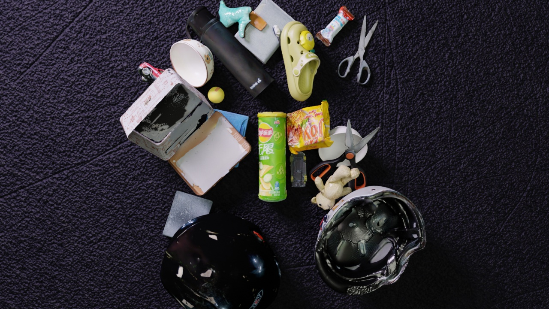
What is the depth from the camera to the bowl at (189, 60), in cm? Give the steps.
Edge pixels: (194, 39), (194, 87)
Real span across the line of sight ≈ 11.3 cm
Span in the image = 87 - 39 = 48 px
Focal length ≈ 390 px
Distance = focal length · real span / span in the image = 390 · 11.3 / 48 = 91.8 cm
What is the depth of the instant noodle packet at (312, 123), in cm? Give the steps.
Edge pixels: (286, 132), (330, 122)
Real span across the line of sight ≈ 10.6 cm
Span in the image = √((330 - 286)² + (132 - 122)²) = 45 px
Distance = focal length · real span / span in the image = 390 · 10.6 / 45 = 91.9 cm
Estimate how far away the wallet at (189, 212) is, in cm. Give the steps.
Edge pixels: (185, 192), (170, 237)
Real span across the line of sight ≈ 12.0 cm
Span in the image = √((185 - 170)² + (237 - 192)²) = 47 px
Distance = focal length · real span / span in the image = 390 · 12.0 / 47 = 99.6 cm
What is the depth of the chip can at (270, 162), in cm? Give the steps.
Edge pixels: (271, 112), (272, 202)
Real span across the line of sight ≈ 22.2 cm
Span in the image = √((272 - 271)² + (202 - 112)²) = 90 px
Distance = focal length · real span / span in the image = 390 · 22.2 / 90 = 96.2 cm
